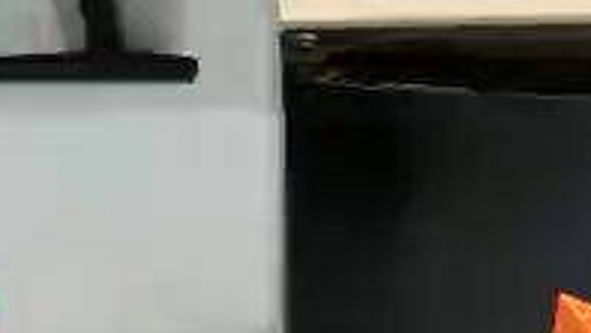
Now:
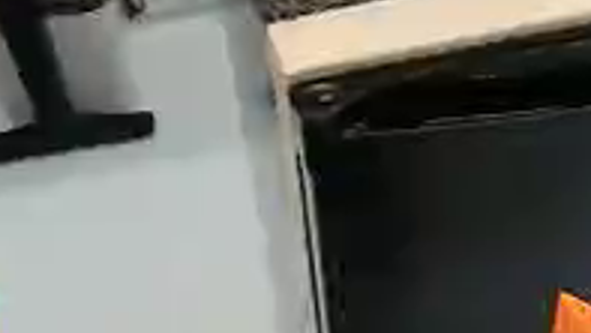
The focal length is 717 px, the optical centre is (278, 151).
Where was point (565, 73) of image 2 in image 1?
[527, 63]
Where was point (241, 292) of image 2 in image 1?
[246, 240]
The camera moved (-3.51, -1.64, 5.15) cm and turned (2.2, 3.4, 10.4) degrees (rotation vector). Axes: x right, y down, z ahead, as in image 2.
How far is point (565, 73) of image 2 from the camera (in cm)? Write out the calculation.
In image 1: (527, 63)
Lens distortion: small
Without the rotation = (527, 63) rotated by (-2.2, -3.4, -10.4) degrees = (462, 53)
Disparity in x = 462 - 565 = -103 px
Pixels from centre = 462 - 278 = 184 px
Depth = (focal length * move right - pixels from centre * move ahead) / disparity = (717 * (-3.51) - 184 * 5.15) / (-103) = (-2516.67 - 947.6) / (-103) = -3464.27 / (-103) = 33.6 cm
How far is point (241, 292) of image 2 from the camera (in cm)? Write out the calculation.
In image 1: (246, 240)
Lens distortion: small
Without the rotation = (246, 240) rotated by (-2.2, -3.4, -10.4) degrees = (222, 277)
Disparity in x = 222 - 241 = -19 px
Pixels from centre = 222 - 278 = -56 px
Depth = (focal length * move right - pixels from centre * move ahead) / disparity = (717 * (-3.51) - (-56) * 5.15) / (-19) = (-2516.67 - (-288.4)) / (-19) = -2228.27 / (-19) = 117.3 cm
